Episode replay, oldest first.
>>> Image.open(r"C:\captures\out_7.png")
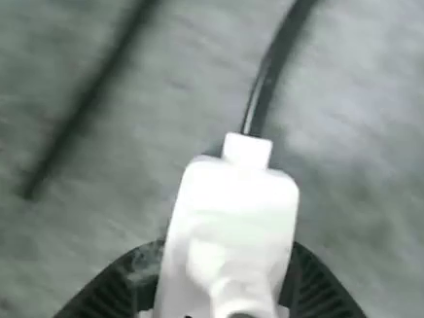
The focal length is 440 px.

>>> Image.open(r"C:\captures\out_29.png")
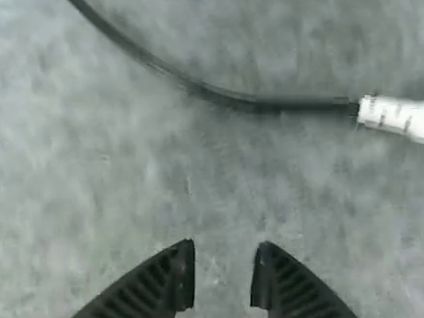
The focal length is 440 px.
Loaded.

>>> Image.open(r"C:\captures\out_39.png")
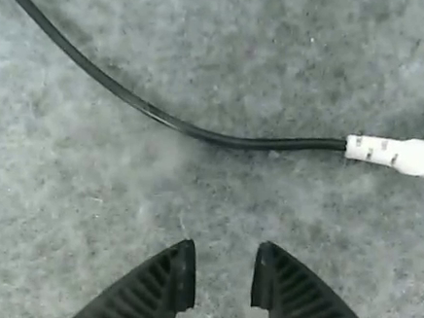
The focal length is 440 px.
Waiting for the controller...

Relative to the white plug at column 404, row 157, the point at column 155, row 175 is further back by 2.0 cm.
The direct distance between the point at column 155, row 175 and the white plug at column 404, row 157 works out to 7.7 cm.
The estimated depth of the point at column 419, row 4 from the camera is 13.9 cm.
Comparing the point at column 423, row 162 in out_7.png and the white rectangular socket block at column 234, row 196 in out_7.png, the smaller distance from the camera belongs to the white rectangular socket block at column 234, row 196 in out_7.png.
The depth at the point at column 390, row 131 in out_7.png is 12.7 cm.
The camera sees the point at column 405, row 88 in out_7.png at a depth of 12.4 cm.
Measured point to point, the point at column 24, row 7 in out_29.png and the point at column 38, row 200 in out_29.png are 6.1 cm apart.
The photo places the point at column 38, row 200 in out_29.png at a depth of 15.1 cm.
